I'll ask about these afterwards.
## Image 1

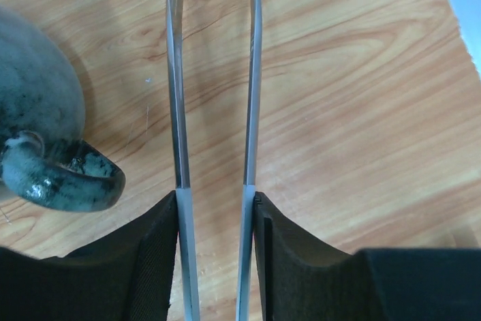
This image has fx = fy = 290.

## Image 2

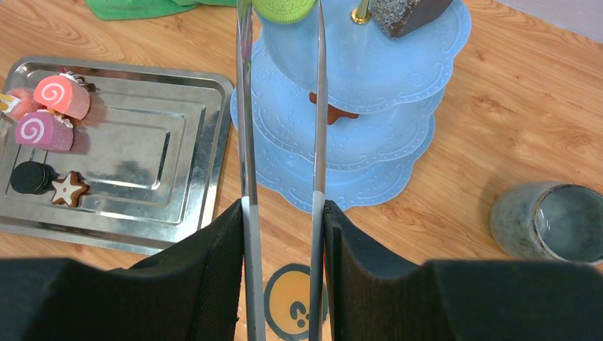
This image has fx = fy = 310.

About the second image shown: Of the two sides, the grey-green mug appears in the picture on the right.
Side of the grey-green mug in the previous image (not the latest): left.
